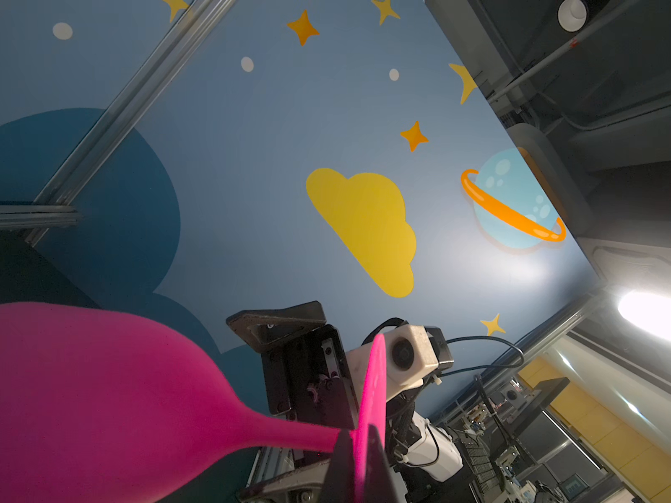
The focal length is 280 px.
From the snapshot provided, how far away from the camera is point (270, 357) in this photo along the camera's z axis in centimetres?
23.7

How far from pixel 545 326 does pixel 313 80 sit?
2.615ft

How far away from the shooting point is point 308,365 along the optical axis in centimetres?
23.3

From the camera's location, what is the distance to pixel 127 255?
69.8 cm

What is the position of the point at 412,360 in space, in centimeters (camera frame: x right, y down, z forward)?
(5.6, 7.3, 19.3)

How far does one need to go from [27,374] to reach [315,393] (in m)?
0.171

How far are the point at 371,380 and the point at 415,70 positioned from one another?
0.679 metres

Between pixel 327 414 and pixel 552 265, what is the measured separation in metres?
0.741

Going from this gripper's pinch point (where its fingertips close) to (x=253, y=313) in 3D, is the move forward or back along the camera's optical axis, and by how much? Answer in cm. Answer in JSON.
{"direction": "forward", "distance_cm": 10.4}

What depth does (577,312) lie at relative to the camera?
0.675m

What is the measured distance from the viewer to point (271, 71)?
630 mm

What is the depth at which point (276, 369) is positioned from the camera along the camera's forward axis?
0.233 metres

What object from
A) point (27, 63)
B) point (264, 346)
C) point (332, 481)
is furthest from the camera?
point (27, 63)

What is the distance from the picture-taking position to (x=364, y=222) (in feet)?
2.222

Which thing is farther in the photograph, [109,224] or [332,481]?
[109,224]

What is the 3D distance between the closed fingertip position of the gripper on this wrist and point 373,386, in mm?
19

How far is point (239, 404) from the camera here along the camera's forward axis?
0.105 metres

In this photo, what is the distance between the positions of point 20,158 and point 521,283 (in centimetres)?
106.9

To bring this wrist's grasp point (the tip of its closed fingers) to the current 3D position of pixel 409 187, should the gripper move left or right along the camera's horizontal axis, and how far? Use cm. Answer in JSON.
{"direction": "right", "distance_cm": 17.0}

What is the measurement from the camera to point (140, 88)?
0.618m

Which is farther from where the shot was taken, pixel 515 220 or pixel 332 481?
pixel 515 220

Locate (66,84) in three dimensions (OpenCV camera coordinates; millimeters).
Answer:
(-436, -252, 524)

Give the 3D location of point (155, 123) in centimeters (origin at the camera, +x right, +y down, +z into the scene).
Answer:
(-37.6, -24.7, 65.1)

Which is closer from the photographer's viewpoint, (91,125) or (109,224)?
(91,125)

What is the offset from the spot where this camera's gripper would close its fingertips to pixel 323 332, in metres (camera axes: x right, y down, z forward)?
(-0.015, 0.006, 0.148)

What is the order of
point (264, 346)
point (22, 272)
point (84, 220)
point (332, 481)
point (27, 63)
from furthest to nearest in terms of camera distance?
point (84, 220)
point (22, 272)
point (27, 63)
point (264, 346)
point (332, 481)

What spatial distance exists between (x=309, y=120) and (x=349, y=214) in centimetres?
20.6
